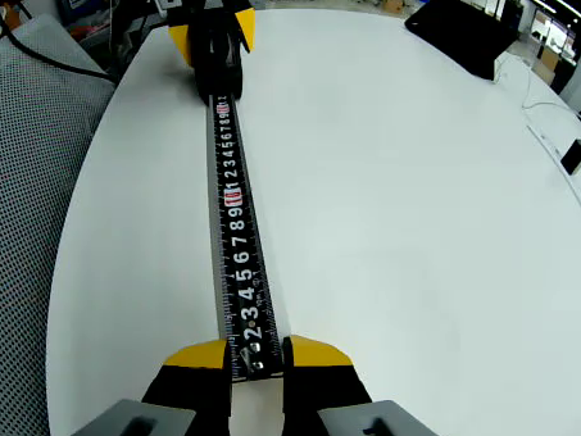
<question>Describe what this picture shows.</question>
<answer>A gripper with yellow and black fingers holds the near end of a black tape measure that is stretched across a white table, with a similar yellow and black device at the far end.</answer>
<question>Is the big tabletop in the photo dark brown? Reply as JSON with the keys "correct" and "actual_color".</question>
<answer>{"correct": false, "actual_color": "white"}</answer>
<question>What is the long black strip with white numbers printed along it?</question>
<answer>A measuring tape</answer>
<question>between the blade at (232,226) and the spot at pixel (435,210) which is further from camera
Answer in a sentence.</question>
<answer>That's the spot at pixel (435,210).</answer>
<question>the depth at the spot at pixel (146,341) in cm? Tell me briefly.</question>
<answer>Estimated at 12.2 centimetres.</answer>
